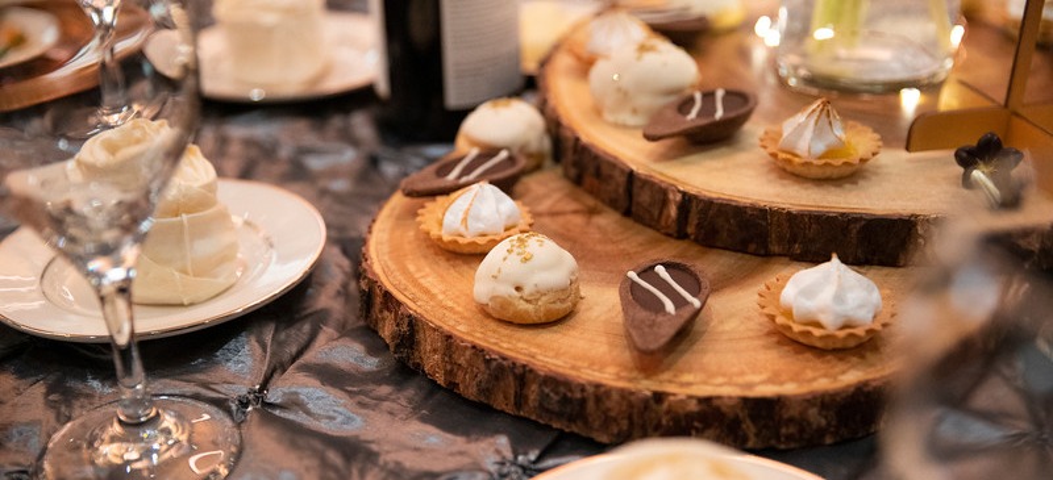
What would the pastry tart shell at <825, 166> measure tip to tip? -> I make the pastry tart shell at <825, 166> about 1.9 inches.
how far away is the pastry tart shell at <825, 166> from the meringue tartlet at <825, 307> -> Somewhere around 4.3 inches.
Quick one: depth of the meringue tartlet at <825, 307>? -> The meringue tartlet at <825, 307> sits about 25.7 inches away.
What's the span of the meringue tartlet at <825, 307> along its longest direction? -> Roughly 2.1 inches at its longest.
